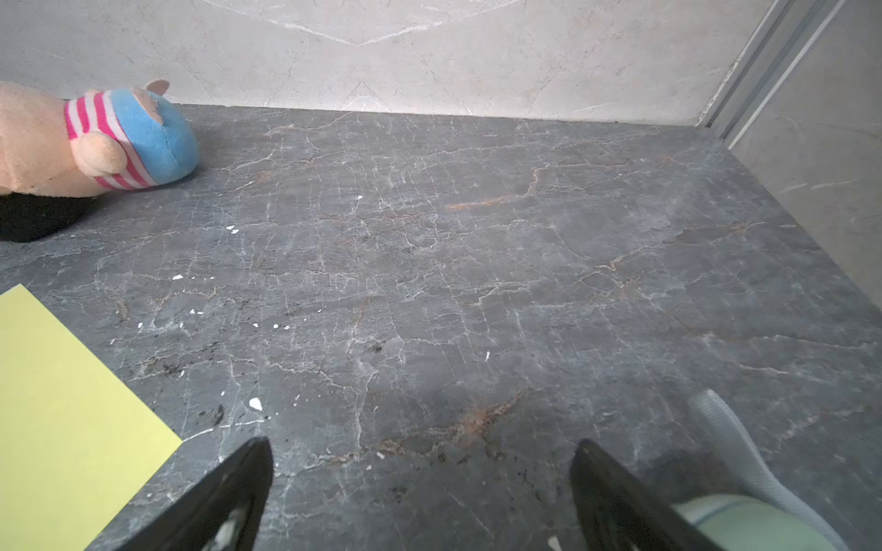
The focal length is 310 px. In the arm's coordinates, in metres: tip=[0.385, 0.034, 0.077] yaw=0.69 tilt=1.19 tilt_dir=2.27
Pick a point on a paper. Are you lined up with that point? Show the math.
Paper: pixel (87, 442)
Spot straight below the gripper: (420, 493)
Error right in the image ≈ -0.174 m
Error up in the image ≈ 0.022 m
Image right, in the arm's axes = (cos(yaw), sin(yaw)) = (cos(0.69), sin(0.69)) = (0.771, 0.637)
Image up, in the arm's axes = (-sin(yaw), cos(yaw)) = (-0.637, 0.771)
Move = error right · image right + error up · image up = -0.174 · (0.771, 0.637) + 0.022 · (-0.637, 0.771) = (-0.148, -0.094) m
Goal = tip + move = (0.385, 0.034) + (-0.148, -0.094) = (0.237, -0.060) m
Distance to move = √((-0.148)² + (-0.094)²) = 0.175 m
Lined up (within 0.02 m)? 0.175 ≥ 0.02, so no
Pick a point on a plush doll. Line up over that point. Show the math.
Plush doll: pixel (93, 144)
Spot straight below the gripper: (420, 493)
Error right in the image ≈ -0.245 m
Error up in the image ≈ 0.200 m
Image right, in the arm's axes = (cos(yaw), sin(yaw)) = (cos(0.69), sin(0.69)) = (0.771, 0.637)
Image up, in the arm's axes = (-sin(yaw), cos(yaw)) = (-0.637, 0.771)
Move = error right · image right + error up · image up = -0.245 · (0.771, 0.637) + 0.200 · (-0.637, 0.771) = (-0.316, -0.002) m
Goal = tip + move = (0.385, 0.034) + (-0.316, -0.002) = (0.069, 0.032) m
Distance to move = √((-0.316)² + (-0.002)²) = 0.316 m
Lined up to begin with (within 0.02 m)? 0.316 ≥ 0.02, so no
